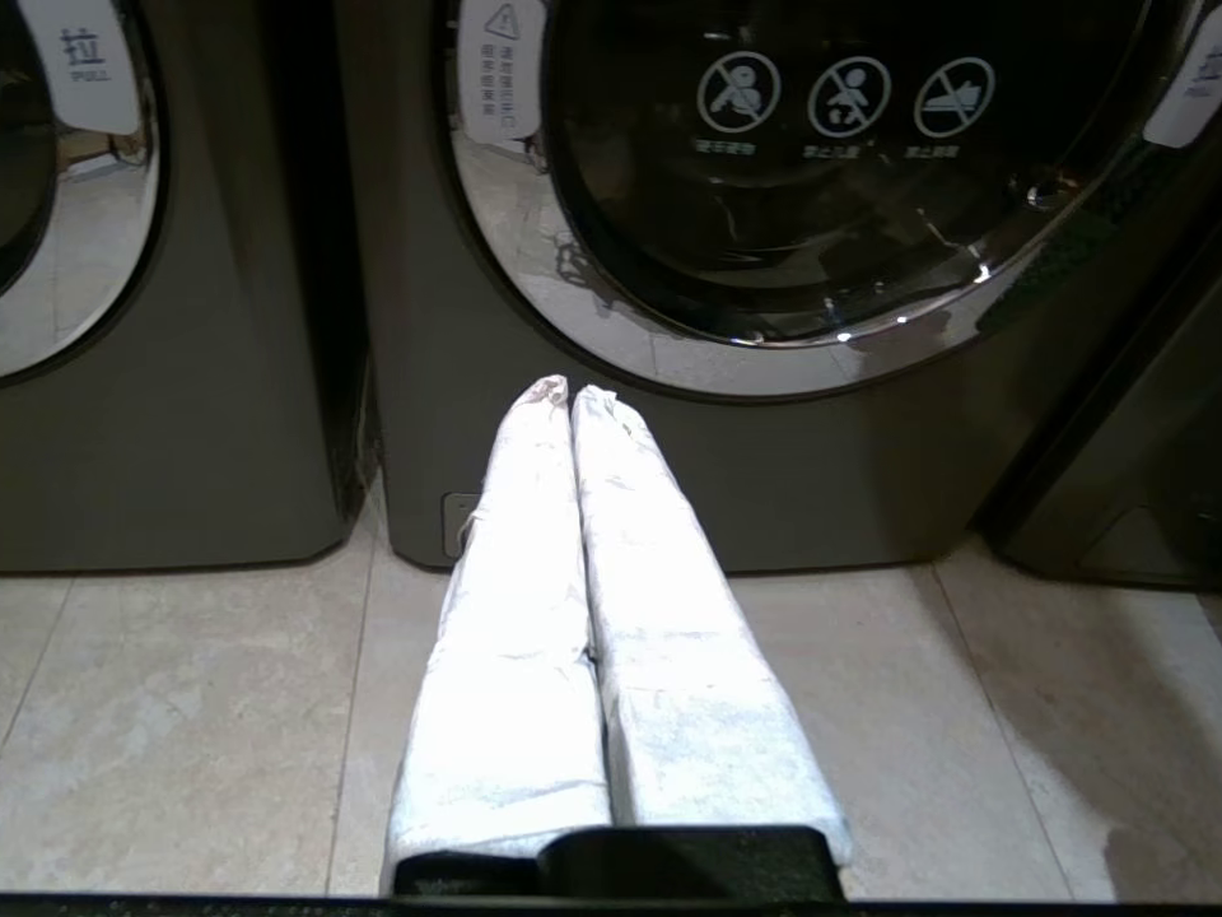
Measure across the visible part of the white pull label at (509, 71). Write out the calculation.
True span ≈ 5.0 cm
Edges: (458, 71), (539, 71)
Span in pixels = 539 − 458 = 81 px
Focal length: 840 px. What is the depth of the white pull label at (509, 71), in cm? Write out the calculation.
Distance from the camera = focal length × true span ÷ span in pixels = 840 × 5.0 ÷ 81 = 51.9 cm
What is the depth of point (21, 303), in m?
0.65
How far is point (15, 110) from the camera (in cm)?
54.8
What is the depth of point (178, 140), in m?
0.57
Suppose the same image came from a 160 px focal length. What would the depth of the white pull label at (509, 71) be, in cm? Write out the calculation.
Distance from the camera = focal length × true span ÷ span in pixels = 160 × 5.0 ÷ 81 = 9.9 cm
